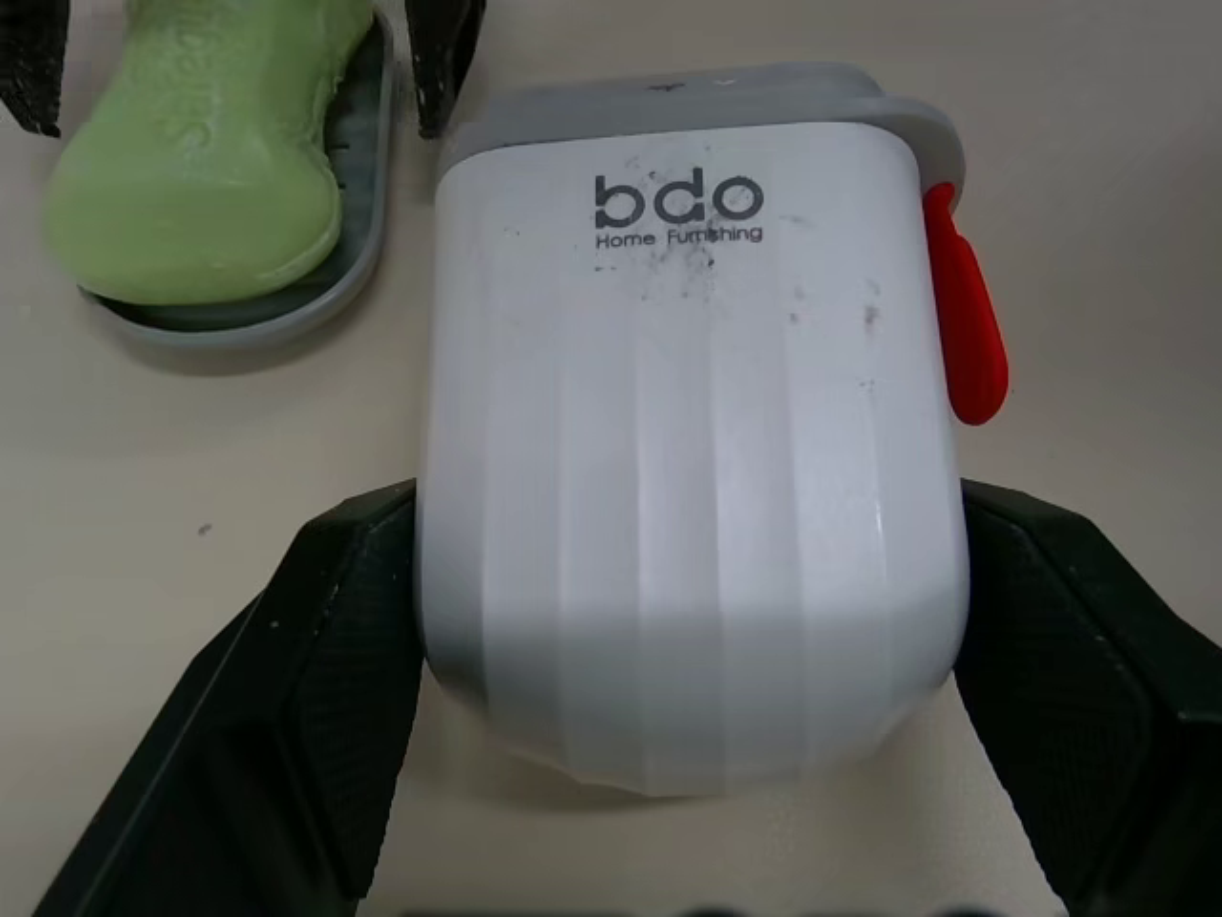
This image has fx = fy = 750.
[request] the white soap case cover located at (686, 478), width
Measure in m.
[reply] 0.057 m
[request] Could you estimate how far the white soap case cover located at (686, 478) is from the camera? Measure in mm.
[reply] 73 mm
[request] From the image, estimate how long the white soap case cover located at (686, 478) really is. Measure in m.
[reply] 0.082 m
